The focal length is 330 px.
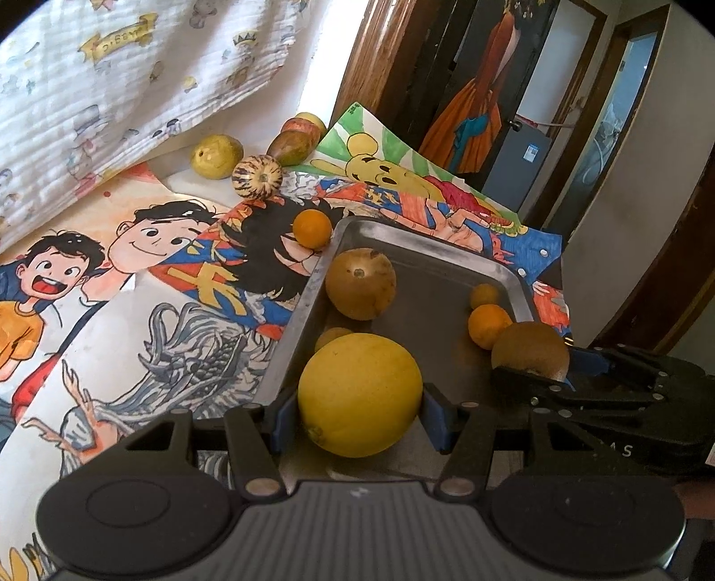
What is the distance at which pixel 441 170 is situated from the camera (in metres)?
0.577

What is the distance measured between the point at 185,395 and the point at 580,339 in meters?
1.300

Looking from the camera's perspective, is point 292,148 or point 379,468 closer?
point 379,468

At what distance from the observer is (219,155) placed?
0.309 m

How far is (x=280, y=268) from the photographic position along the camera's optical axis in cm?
25.6

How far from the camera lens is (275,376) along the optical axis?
0.552 feet

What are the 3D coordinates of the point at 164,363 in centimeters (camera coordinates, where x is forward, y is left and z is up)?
(15.5, 10.6, -2.9)

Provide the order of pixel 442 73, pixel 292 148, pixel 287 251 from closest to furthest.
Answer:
1. pixel 287 251
2. pixel 292 148
3. pixel 442 73

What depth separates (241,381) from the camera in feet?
0.561

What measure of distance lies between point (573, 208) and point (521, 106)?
0.810 metres

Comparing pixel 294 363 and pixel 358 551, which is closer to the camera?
pixel 358 551

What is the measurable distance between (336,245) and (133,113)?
227 mm

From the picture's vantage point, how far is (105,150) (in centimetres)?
19.4

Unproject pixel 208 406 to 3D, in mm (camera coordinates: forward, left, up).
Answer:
(152, 78, -49)

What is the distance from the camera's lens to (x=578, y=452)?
6.1 cm

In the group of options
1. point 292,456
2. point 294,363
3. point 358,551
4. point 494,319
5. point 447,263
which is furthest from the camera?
point 447,263

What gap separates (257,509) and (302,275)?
0.720 feet

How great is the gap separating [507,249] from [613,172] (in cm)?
139.3

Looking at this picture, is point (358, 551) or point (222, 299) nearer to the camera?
point (358, 551)

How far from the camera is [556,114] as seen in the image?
68.82 inches

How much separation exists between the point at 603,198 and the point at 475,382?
1.538 meters

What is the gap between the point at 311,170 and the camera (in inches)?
17.13

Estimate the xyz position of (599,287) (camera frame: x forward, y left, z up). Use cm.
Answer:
(104.1, -92.8, 8.8)
